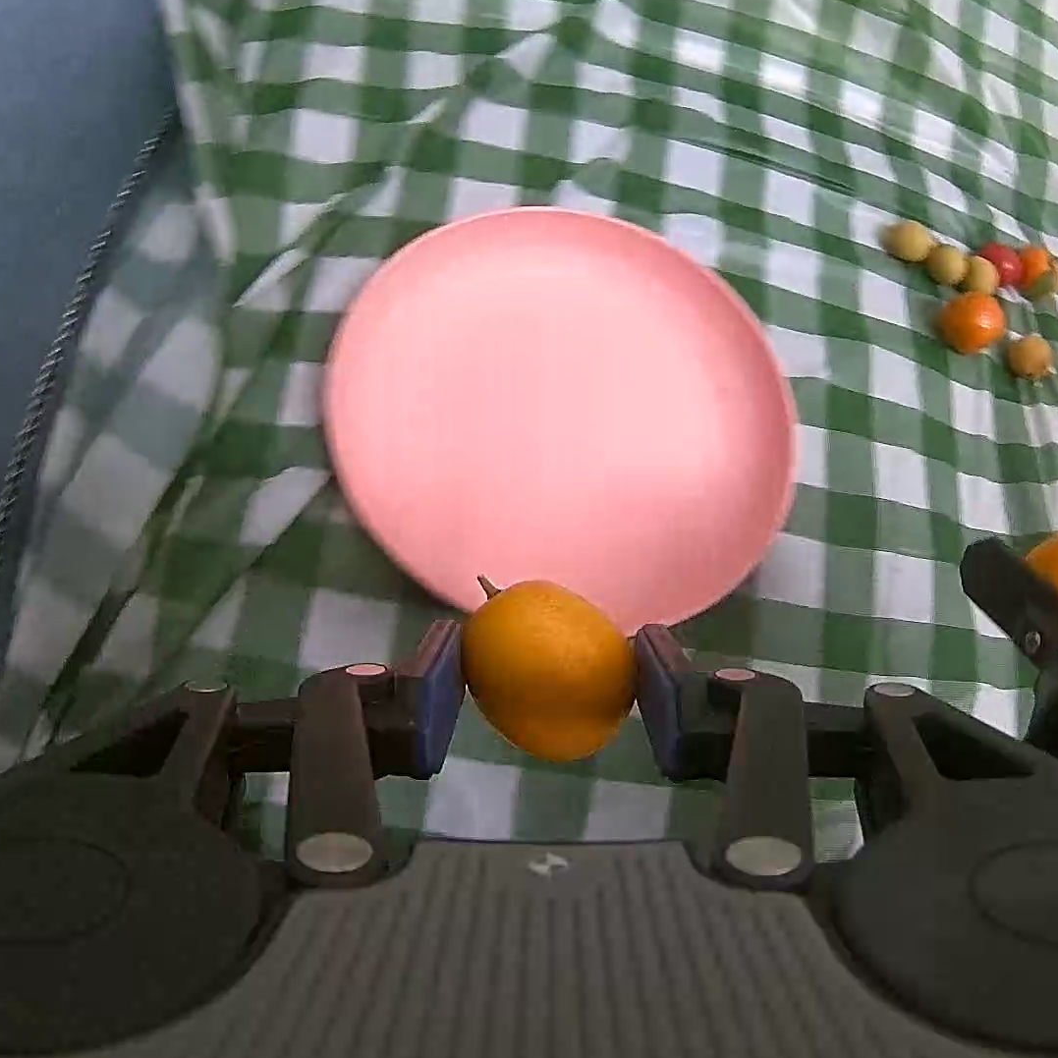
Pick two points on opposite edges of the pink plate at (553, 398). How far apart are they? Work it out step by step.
Real size ~ 19.9 cm
Edge pixels: (325, 382), (794, 449)
Size in the image = sqrt((794 - 325)**2 + (449 - 382)**2) = 474 px
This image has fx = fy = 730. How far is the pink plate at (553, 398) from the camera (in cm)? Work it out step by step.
Depth = focal length * real size / size in the image = 730 * 19.9 / 474 = 30.6 cm
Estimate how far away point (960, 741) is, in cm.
7.8
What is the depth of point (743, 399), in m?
0.325
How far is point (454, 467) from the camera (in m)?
0.293
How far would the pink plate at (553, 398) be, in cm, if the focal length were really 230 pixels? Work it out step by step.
Depth = focal length * real size / size in the image = 230 * 19.9 / 474 = 9.7 cm
